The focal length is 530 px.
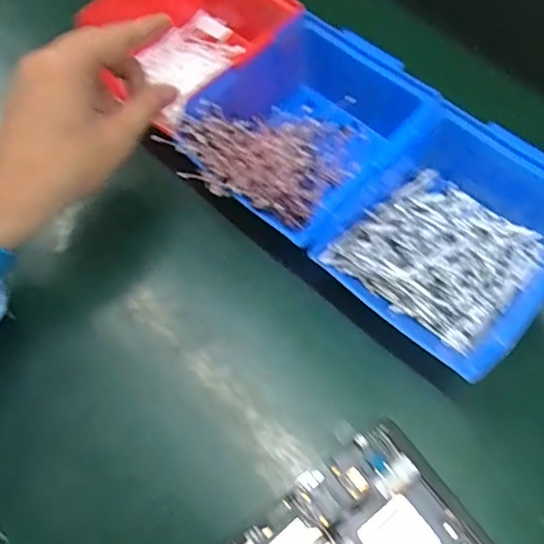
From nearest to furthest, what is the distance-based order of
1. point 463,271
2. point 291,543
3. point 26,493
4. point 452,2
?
point 291,543, point 26,493, point 463,271, point 452,2

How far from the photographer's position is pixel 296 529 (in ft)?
0.911

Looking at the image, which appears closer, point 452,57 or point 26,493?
point 26,493

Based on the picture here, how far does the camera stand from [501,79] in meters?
0.984

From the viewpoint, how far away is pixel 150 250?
15.19 inches

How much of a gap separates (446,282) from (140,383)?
205 mm

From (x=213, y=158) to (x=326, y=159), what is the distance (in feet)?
0.297

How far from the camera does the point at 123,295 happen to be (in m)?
0.372

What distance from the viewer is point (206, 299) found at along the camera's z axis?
362 millimetres

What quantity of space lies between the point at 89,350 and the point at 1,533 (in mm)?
112

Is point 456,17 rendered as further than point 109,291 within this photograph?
Yes

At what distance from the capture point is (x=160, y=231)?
1.278 ft

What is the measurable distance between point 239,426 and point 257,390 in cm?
2.5

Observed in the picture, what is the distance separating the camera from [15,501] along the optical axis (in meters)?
0.304

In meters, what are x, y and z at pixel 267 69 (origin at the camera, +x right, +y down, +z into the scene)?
(-0.003, -0.147, 0.387)

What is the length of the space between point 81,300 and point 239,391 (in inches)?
5.23

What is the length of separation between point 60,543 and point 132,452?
59 millimetres

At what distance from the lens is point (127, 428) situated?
1.069ft

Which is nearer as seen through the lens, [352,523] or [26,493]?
[352,523]

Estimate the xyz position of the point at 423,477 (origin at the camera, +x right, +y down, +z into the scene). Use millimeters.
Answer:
(82, 111, 287)

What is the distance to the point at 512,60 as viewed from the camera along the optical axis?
95.5cm

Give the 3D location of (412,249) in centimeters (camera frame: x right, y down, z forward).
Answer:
(9.4, -1.5, 35.6)

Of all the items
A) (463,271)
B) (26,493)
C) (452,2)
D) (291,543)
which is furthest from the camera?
(452,2)
